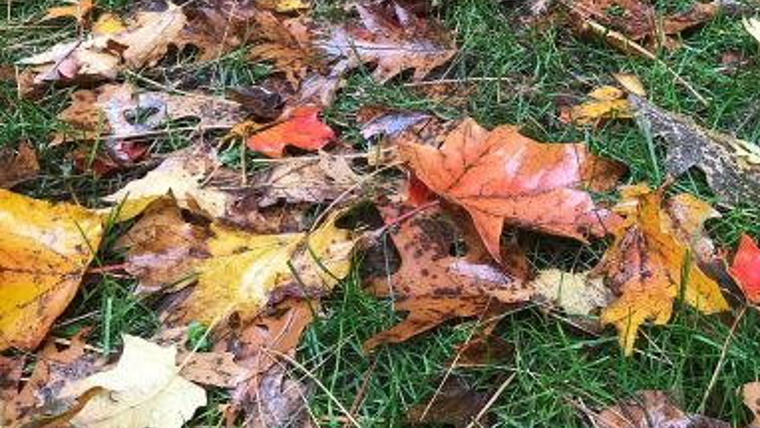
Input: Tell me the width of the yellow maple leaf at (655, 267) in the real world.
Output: 8.8cm
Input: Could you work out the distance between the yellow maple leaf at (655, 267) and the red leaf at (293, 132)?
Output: 26.7cm
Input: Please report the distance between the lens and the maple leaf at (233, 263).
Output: 65.7cm
